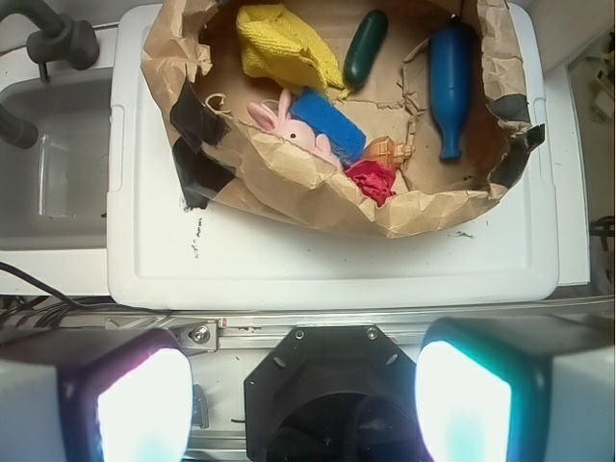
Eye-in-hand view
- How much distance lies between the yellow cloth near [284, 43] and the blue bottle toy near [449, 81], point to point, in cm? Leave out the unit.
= 14.5
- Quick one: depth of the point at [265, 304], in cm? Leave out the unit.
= 27.1
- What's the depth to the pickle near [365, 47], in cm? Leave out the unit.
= 27.4
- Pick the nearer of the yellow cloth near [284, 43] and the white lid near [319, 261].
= yellow cloth
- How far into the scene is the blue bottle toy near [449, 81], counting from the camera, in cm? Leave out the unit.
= 25.9
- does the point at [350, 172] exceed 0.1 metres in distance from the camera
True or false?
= True
